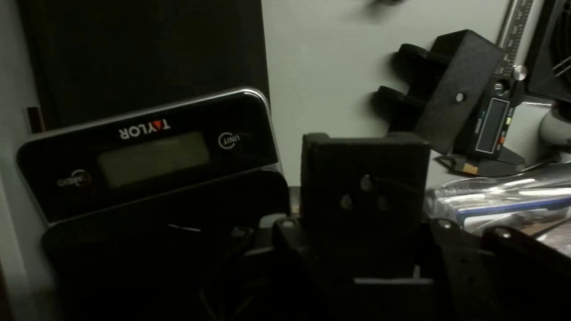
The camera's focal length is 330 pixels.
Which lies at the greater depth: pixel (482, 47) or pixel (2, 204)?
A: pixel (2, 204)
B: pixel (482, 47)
B: pixel (482, 47)
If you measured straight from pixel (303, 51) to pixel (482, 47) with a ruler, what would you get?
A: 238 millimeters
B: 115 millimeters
B: 115 millimeters
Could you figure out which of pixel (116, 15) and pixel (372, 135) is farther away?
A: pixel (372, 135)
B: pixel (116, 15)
A: pixel (372, 135)
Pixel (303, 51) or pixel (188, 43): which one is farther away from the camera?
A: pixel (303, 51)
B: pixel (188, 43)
A: pixel (303, 51)
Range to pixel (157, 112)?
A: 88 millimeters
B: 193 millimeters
B: 193 millimeters
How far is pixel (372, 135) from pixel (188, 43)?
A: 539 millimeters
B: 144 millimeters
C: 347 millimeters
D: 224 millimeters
B: 144 millimeters
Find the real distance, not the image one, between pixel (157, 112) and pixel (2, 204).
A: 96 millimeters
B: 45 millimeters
A: 96 millimeters
